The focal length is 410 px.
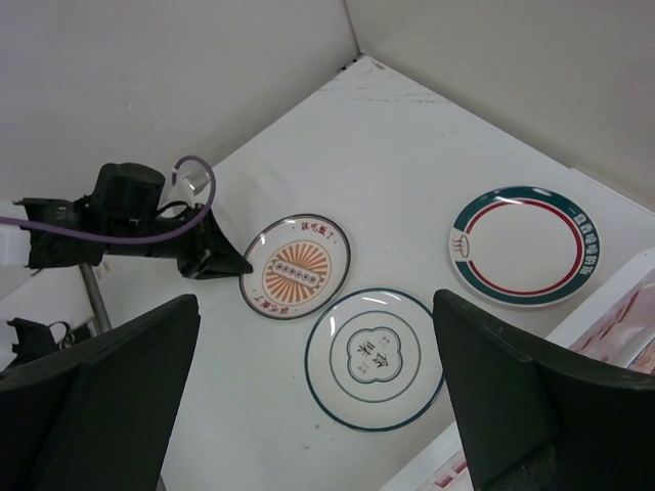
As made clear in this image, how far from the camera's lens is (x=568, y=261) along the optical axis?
494 millimetres

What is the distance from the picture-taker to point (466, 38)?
580 mm

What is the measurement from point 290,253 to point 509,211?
32.4cm

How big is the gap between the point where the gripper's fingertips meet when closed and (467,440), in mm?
67

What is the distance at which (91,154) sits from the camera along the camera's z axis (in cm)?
71.5

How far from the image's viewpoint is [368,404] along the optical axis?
48.7 cm

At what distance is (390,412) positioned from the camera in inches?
18.67

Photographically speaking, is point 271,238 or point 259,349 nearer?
point 259,349

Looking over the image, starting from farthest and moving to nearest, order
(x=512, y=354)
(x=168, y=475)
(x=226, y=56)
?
(x=226, y=56) > (x=168, y=475) > (x=512, y=354)

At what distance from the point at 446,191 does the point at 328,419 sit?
0.363m

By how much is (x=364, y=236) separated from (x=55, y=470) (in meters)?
0.552

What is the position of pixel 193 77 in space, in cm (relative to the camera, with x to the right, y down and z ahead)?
(-24.7, -31.2, 73.1)

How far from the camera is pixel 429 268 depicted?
554 millimetres

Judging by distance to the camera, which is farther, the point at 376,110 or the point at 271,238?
the point at 376,110

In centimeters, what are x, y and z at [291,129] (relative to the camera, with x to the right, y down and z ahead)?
(-7.5, -23.3, 79.1)

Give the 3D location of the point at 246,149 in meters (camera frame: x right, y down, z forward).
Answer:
(-0.165, -0.195, 0.800)

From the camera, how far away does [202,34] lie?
69.3cm

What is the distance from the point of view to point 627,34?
0.395m

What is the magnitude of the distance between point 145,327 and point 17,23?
673mm

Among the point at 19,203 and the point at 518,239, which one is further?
the point at 518,239

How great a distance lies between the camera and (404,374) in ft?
1.609

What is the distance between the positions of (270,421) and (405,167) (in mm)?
428

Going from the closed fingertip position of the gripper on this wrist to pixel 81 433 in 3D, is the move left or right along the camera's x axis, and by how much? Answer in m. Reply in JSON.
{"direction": "left", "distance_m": 0.044}

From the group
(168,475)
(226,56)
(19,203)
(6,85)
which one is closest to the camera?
(19,203)

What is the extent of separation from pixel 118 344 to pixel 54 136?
2.393ft

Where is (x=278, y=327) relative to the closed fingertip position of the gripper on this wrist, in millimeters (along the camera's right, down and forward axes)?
(-67, 94, 429)

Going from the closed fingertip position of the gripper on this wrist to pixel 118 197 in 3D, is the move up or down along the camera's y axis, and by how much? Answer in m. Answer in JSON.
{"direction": "up", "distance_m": 0.079}
